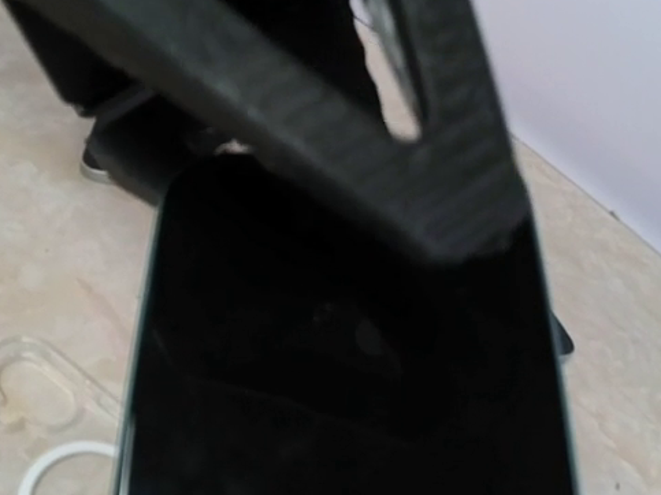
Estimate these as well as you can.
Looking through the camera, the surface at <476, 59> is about 8.9 centimeters away.
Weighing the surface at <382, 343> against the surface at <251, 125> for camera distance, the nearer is the surface at <251, 125>.
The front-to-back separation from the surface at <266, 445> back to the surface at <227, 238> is 2.4 centimeters.
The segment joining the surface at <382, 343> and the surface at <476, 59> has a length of 4.9 centimeters.
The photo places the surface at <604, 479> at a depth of 34.2 centimeters.
